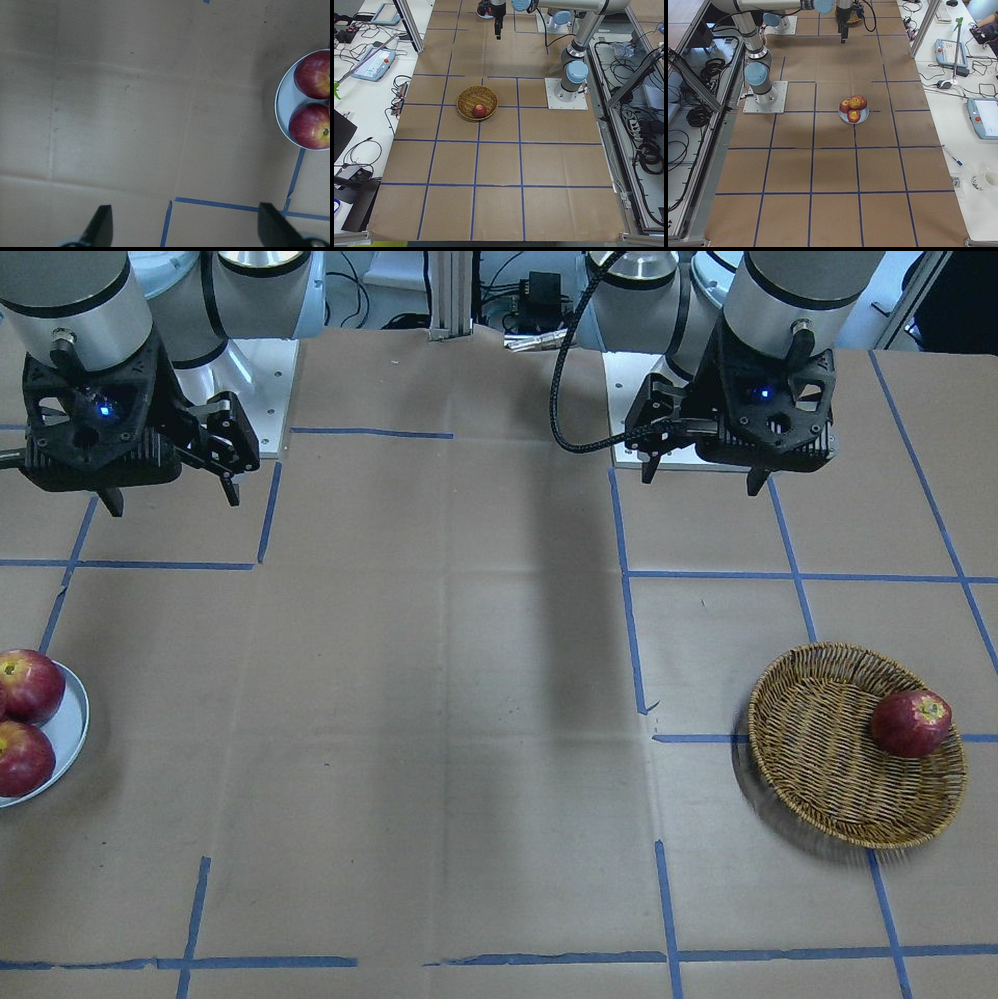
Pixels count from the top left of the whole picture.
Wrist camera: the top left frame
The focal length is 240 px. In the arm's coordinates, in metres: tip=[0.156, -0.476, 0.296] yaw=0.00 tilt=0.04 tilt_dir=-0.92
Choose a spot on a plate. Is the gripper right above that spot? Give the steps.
Plate: at (283, 102)
Going straight down, the gripper lands at: (170, 133)
Offset right in the image ≈ 0.212 m
Offset up in the image ≈ 0.053 m
Image right, in the arm's axes = (cos(yaw), sin(yaw)) = (cos(0.00), sin(0.00)) = (1.000, 0.000)
Image up, in the arm's axes = (-sin(yaw), cos(yaw)) = (0.000, 1.000)
Move = offset right · image right + offset up · image up = 0.212 · (1.000, 0.000) + 0.053 · (0.000, 1.000) = (0.212, 0.053) m
Goal = tip + move = (0.156, -0.476) + (0.212, 0.053) = (0.368, -0.423) m
Distance to move = √(0.212² + 0.053²) = 0.219 m
Lined up (within 0.02 m)? 0.219 ≥ 0.02, so no
